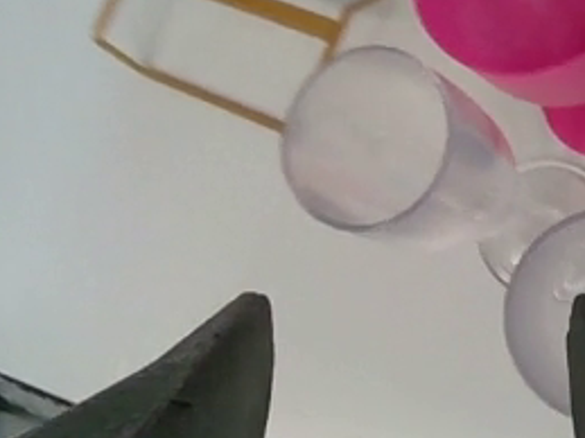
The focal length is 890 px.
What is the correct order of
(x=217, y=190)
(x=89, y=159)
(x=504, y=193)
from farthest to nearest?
1. (x=89, y=159)
2. (x=217, y=190)
3. (x=504, y=193)

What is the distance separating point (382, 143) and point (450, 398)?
22.5 centimetres

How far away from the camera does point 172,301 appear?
534mm

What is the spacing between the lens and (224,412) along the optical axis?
114mm

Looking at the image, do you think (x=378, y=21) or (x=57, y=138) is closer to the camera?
(x=378, y=21)

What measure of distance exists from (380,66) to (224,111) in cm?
29.2

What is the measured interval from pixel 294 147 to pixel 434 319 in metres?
0.22

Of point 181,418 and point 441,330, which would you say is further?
point 441,330

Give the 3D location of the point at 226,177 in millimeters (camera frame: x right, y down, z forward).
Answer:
(-37, -24, 527)

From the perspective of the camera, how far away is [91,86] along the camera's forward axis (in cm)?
58.9

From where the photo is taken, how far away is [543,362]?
0.723 ft

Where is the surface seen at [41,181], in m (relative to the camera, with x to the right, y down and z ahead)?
(-0.159, -0.024, 0.599)

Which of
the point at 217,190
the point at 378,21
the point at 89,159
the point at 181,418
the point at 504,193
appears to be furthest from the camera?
the point at 89,159

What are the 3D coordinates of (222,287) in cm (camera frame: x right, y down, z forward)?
(-3.8, 3.9, 51.8)

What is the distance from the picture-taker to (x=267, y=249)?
1.661 feet

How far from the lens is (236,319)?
0.13 m

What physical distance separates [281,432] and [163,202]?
0.514ft

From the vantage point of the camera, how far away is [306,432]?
47.9cm

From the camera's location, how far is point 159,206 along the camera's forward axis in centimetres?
54.9

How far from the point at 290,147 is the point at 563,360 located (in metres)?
0.10

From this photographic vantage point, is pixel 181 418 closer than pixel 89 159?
Yes

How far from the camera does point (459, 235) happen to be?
0.931 ft

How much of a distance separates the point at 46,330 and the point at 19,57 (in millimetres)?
186
